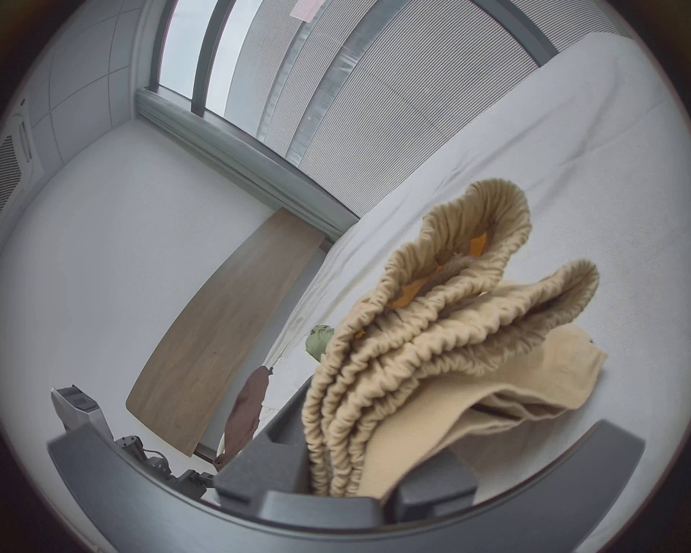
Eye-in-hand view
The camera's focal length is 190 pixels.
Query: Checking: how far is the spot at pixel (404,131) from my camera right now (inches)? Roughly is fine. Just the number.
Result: 29
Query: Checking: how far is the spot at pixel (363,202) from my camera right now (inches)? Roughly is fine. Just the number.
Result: 44
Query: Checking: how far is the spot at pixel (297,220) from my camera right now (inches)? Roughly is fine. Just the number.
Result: 49
